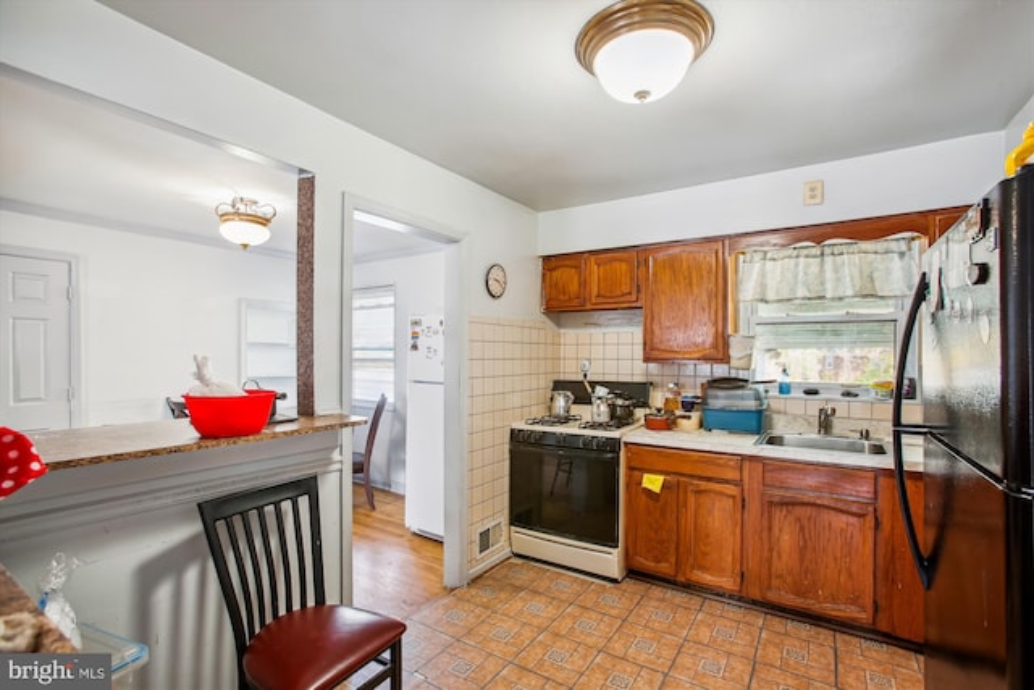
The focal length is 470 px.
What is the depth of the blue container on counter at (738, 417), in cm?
286.9
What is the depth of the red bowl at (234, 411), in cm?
151.0
